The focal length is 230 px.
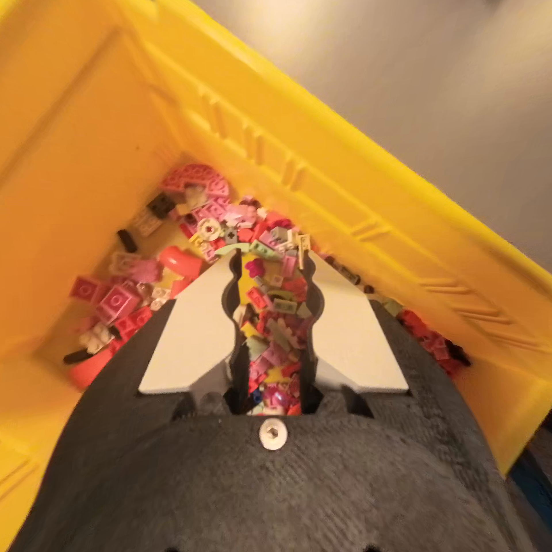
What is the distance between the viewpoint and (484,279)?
9.3 centimetres

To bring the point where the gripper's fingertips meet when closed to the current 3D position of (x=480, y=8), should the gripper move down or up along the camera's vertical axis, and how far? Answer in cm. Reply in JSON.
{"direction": "up", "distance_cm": 19.3}

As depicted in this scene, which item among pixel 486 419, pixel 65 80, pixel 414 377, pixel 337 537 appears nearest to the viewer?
pixel 337 537

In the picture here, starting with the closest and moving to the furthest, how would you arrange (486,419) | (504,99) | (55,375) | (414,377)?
(414,377), (486,419), (55,375), (504,99)

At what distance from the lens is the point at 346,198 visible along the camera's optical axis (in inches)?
4.03

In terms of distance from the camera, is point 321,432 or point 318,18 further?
point 318,18

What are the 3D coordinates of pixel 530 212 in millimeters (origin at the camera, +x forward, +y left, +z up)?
(183, -201, 50)

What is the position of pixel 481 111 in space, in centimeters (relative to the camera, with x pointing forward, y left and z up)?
(18.2, -16.1, 12.9)

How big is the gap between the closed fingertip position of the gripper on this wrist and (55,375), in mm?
177

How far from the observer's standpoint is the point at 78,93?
3.90 inches

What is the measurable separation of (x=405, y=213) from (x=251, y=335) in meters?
0.121

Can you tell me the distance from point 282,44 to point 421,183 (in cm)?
18.1

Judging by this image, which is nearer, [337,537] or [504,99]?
[337,537]

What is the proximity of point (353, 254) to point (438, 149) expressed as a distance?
11.9cm

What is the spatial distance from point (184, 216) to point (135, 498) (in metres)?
0.156

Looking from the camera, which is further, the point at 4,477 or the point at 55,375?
the point at 55,375

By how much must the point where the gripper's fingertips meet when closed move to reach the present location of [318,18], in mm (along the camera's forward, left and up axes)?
(24, -32, 181)

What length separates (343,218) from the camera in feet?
0.393

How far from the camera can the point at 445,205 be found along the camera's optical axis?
0.076 meters

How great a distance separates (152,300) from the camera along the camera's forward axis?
0.168 metres

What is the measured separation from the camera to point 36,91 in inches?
3.45

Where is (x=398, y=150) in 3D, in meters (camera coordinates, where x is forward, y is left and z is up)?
(0.179, -0.095, 0.097)

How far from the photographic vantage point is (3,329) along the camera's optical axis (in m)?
0.134

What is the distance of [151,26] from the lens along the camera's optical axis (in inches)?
3.39

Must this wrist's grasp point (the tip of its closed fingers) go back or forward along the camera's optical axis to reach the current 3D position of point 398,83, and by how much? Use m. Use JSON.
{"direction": "forward", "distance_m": 0.027}

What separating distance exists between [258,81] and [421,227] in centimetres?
7.8

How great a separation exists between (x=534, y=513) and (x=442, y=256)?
1510 mm
